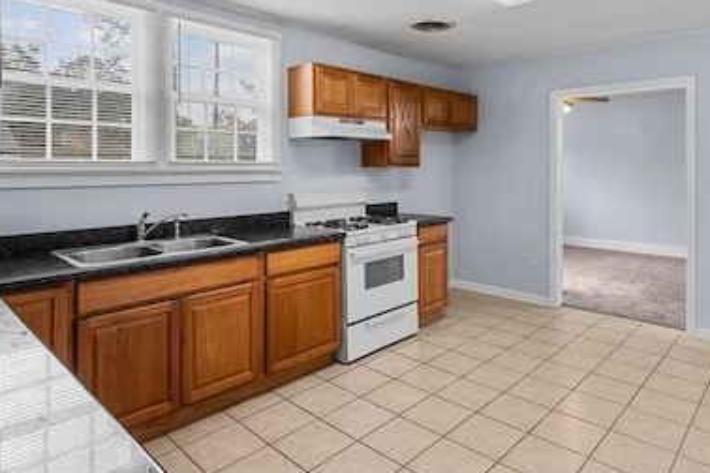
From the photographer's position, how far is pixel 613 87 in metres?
4.27

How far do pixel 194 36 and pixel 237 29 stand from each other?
0.31 meters

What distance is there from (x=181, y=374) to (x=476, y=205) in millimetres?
3599

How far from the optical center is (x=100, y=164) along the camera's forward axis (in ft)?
10.1

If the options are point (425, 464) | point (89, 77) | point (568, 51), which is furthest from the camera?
point (568, 51)

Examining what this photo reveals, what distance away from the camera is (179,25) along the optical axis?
11.0ft

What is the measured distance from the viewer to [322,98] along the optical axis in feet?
12.5

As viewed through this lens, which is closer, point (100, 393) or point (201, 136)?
point (100, 393)

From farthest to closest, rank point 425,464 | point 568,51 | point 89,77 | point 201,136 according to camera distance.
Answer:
point 568,51 > point 201,136 > point 89,77 > point 425,464

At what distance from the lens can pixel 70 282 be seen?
8.02 feet

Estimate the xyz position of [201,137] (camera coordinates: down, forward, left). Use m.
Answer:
(-0.70, 3.58, 1.04)

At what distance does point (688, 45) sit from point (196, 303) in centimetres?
413

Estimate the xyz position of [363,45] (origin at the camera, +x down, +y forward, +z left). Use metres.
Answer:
(-1.75, 4.51, -0.09)

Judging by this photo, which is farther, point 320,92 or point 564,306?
point 564,306

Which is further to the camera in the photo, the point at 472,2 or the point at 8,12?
the point at 472,2

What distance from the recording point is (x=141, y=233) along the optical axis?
3.20m

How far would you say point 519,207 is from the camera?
201 inches

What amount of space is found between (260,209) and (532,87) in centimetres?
296

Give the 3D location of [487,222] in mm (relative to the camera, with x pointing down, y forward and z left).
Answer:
(-170, 5415, -1437)

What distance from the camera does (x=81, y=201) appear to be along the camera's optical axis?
121 inches

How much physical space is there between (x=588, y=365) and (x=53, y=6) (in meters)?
3.99

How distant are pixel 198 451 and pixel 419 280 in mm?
2196

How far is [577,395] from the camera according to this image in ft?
10.2
